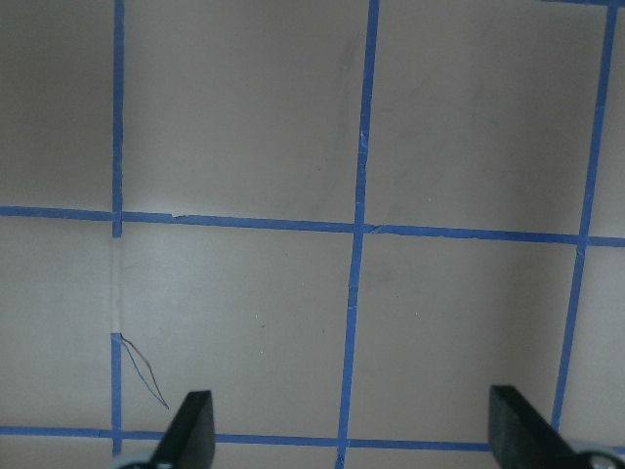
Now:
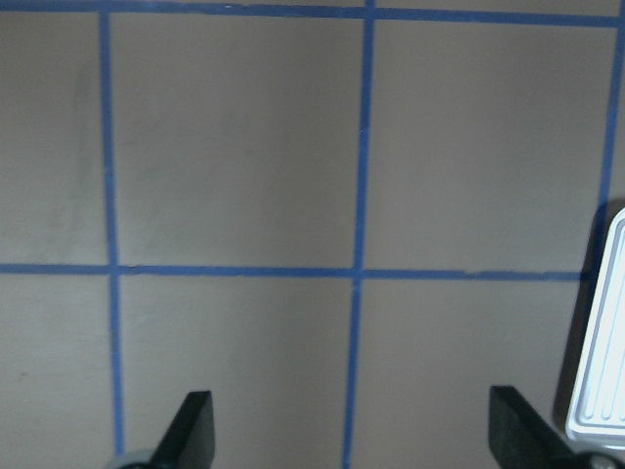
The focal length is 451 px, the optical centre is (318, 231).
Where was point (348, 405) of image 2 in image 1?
[561, 365]
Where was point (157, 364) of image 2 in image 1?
[388, 320]
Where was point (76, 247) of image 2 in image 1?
[327, 206]
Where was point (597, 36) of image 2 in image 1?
out of view
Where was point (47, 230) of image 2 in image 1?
[302, 188]
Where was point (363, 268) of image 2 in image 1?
[589, 235]
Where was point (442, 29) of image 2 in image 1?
out of view
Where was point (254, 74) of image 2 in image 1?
[506, 51]
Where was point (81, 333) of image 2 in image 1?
[321, 288]
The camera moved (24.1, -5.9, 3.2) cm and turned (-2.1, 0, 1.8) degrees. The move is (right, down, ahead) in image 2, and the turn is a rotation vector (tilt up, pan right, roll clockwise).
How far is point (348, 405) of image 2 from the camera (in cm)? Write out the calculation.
Match in image 1: (561, 365)
Lens distortion: small
Without the rotation = (561, 365) rotated by (2.1, 0, -1.8) degrees = (562, 340)
Parallax in x = 562 − 348 = 214 px
Pixels from centre = 562 − 318 = 244 px
Depth = (focal length × move right − pixels from centre × move ahead) / parallax = (451 × 24.1 − 244 × 3.2) / 214 = (10869.1 − 780.8) / 214 = 10088.3 / 214 = 47.1 cm
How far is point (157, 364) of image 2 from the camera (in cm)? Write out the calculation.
Match in image 1: (388, 320)
Lens distortion: small
Without the rotation = (388, 320) rotated by (2.1, 0, -1.8) degrees = (390, 301)
Parallax in x = 390 − 157 = 233 px
Pixels from centre = 390 − 318 = 72 px
Depth = (focal length × move right − pixels from centre × move ahead) / parallax = (451 × 24.1 − 72 × 3.2) / 233 = (10869.1 − 230.4) / 233 = 10638.7 / 233 = 45.7 cm
